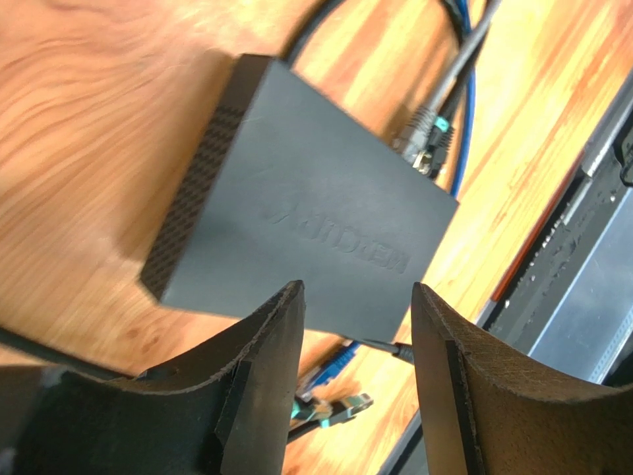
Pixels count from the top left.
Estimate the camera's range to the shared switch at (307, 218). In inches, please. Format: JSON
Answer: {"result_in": 7.5}
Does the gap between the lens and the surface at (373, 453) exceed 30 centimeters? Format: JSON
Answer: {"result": true}
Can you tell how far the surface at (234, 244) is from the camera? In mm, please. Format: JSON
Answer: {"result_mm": 174}
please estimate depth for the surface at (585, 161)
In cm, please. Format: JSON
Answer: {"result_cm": 40.3}
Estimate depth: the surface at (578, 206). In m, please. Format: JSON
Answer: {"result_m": 0.426}
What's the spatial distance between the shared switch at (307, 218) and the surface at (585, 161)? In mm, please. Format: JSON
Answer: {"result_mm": 353}
